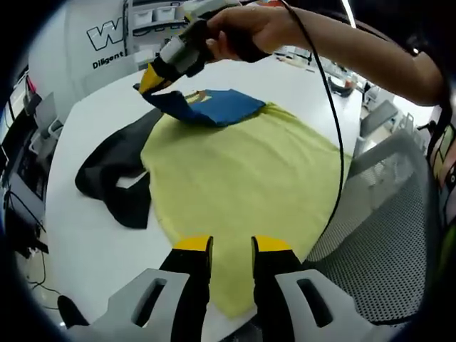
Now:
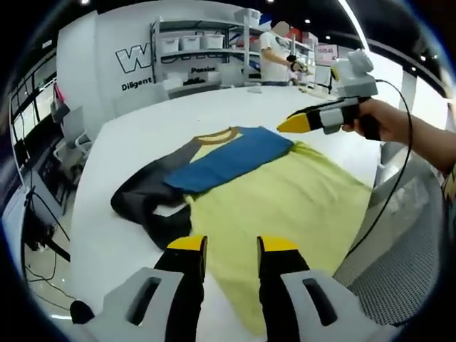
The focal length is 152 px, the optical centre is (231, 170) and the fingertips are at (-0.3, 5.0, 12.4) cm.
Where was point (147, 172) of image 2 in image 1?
[110, 143]
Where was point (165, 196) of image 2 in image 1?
[126, 166]
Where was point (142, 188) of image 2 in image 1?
[105, 161]
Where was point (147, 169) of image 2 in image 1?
[109, 141]
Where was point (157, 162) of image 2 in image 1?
[120, 132]
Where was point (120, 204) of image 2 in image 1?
[83, 182]
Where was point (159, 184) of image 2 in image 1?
[121, 155]
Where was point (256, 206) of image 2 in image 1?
[223, 169]
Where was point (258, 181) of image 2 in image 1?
[226, 143]
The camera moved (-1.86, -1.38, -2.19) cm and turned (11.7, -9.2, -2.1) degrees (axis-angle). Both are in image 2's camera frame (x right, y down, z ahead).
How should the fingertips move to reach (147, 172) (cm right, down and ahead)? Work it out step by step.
In image 1: (110, 143)
Lens distortion: too large to triangulate
Estimated depth ≈ 29.3 cm
Right of the camera ≈ -18.3 cm
Down from the camera ≈ 0.2 cm
Offset = (right, down, depth) − fingertips = (-18.3, 0.2, 29.3) − (-0.3, 5.0, 12.4) = (-18.0, -4.8, 16.9) cm
Between the fingers? no
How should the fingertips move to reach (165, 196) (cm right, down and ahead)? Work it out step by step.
In image 1: (126, 166)
Lens distortion: too large to triangulate
Estimated depth ≈ 24.2 cm
Right of the camera ≈ -11.4 cm
Down from the camera ≈ 4.4 cm
Offset = (right, down, depth) − fingertips = (-11.4, 4.4, 24.2) − (-0.3, 5.0, 12.4) = (-11.1, -0.6, 11.8) cm
Between the fingers? no
